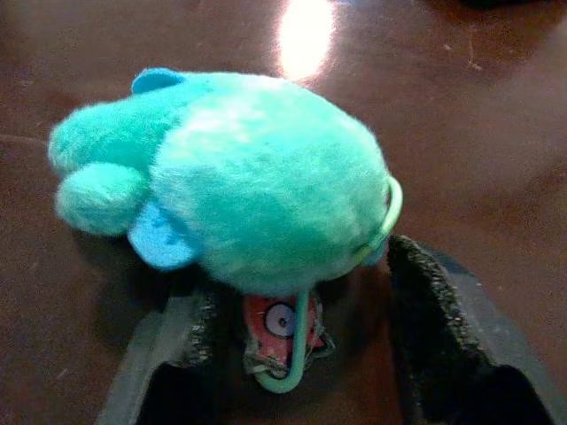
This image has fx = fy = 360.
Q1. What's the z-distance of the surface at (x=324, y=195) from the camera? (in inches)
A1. Approx. 3.1 in

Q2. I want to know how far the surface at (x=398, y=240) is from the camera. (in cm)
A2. Approx. 10.2 cm

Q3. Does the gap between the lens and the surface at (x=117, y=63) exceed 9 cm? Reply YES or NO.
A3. YES

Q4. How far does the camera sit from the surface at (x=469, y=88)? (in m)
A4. Approx. 0.185 m

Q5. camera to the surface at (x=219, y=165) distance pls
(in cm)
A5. Approx. 7.6 cm

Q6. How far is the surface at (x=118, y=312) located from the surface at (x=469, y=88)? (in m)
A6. Approx. 0.190 m

